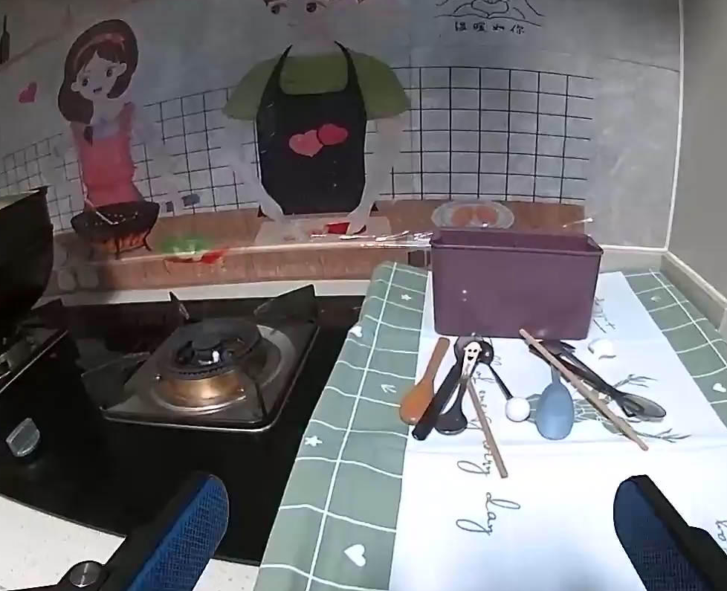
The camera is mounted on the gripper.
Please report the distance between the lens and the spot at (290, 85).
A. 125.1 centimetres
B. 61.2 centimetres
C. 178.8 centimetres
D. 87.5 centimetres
B.
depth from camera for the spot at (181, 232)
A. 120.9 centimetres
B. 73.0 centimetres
B.
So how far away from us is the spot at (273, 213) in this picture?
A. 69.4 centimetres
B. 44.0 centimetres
A.
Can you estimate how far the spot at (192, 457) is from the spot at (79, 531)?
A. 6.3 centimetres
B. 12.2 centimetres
B.
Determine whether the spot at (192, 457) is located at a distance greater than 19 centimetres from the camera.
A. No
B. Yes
B.
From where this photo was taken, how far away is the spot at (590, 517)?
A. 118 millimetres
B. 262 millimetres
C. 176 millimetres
B.
